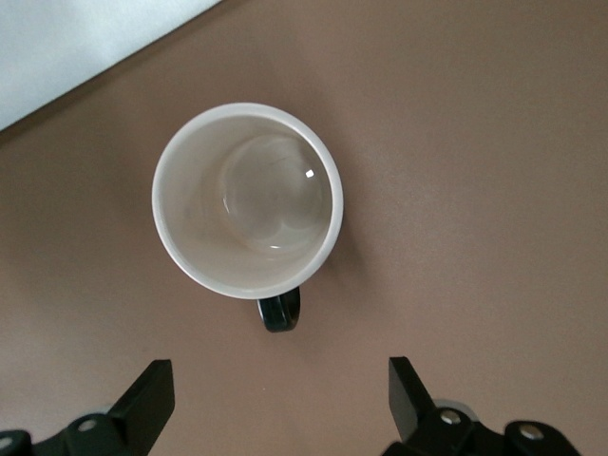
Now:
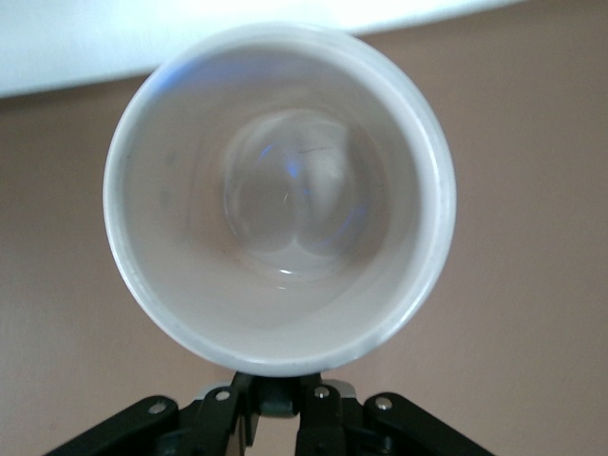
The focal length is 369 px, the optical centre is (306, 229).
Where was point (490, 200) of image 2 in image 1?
[427, 68]
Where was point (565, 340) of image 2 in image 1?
[529, 167]
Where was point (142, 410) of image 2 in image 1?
on the gripper
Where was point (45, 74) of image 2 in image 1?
[57, 85]
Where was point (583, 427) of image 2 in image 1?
[567, 237]
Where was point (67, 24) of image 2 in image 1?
[61, 41]
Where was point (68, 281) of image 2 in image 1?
[121, 238]
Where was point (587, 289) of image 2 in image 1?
[536, 116]
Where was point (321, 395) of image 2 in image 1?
on the gripper
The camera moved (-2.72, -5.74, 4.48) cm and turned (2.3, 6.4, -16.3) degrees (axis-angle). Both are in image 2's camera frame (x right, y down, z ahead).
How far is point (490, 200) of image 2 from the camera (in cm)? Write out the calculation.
Match in image 1: (427, 68)
Lens distortion: small
With the camera's turn undone = (427, 68) rotated by (-2.3, -6.4, 16.3) degrees = (418, 123)
Disparity in y = 123 − 200 = -77 px
Pixels from centre = 123 − 229 = -106 px
Depth = (focal length × move down − pixels from centre × move ahead) / disparity = (369 × (-5.74) − (-106) × 4.48) / (-77) = (-2118.06 − (-474.88)) / (-77) = -1643.18 / (-77) = 21.3 cm
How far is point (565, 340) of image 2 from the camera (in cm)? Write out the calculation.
Match in image 1: (529, 167)
Lens distortion: small
With the camera's turn undone = (529, 167) rotated by (-2.3, -6.4, 16.3) degrees = (482, 240)
Disparity in y = 240 − 340 = -100 px
Pixels from centre = 240 − 229 = 11 px
Depth = (focal length × move down − pixels from centre × move ahead) / disparity = (369 × (-5.74) − 11 × 4.48) / (-100) = (-2118.06 − 49.28) / (-100) = -2167.34 / (-100) = 21.7 cm
